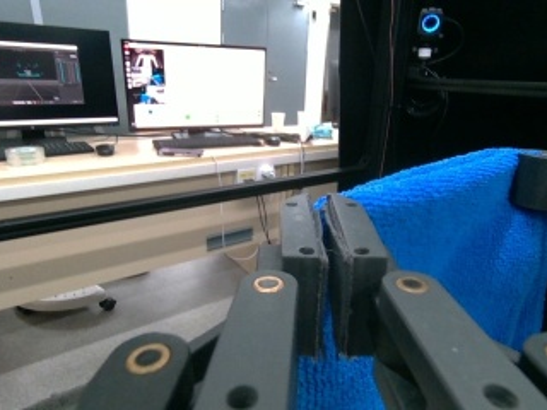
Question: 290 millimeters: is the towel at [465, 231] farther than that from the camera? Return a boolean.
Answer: false

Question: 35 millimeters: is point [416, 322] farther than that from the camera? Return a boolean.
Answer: true

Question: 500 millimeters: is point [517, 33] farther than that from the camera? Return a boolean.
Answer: true

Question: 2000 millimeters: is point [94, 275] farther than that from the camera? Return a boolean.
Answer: false

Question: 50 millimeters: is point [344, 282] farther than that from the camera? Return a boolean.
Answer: true

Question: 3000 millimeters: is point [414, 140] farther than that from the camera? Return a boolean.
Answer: false

